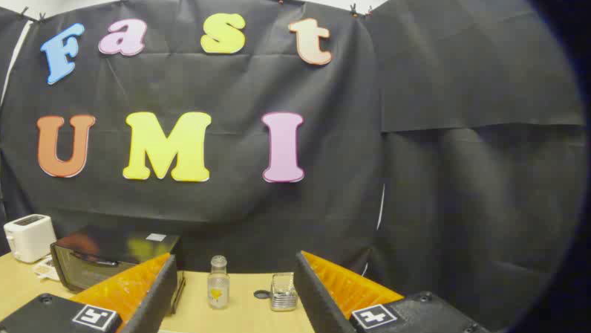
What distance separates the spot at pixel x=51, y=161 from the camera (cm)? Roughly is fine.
I'd estimate 62 cm.

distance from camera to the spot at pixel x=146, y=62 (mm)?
Its depth is about 783 mm.

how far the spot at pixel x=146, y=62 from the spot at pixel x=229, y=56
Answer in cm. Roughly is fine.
I'd say 37 cm.

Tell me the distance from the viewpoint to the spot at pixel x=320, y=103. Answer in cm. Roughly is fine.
Maybe 100 cm.

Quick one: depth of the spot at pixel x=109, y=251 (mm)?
Maybe 432 mm.

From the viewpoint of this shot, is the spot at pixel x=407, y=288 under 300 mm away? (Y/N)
N

